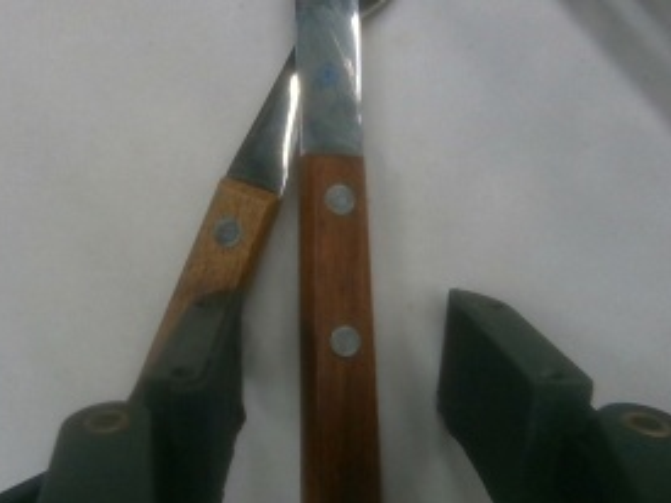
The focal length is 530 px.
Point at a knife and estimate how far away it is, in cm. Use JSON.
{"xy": [333, 318], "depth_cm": 10.1}
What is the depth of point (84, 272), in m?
0.122
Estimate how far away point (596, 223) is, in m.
0.108
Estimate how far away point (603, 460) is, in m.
0.061
